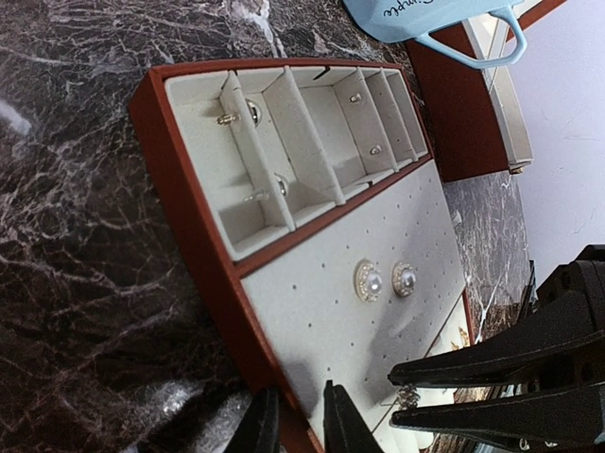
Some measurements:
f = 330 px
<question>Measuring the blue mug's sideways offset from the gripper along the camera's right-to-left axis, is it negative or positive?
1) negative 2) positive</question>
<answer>1</answer>
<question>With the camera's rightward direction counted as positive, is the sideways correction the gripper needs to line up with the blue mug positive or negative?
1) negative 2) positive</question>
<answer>2</answer>
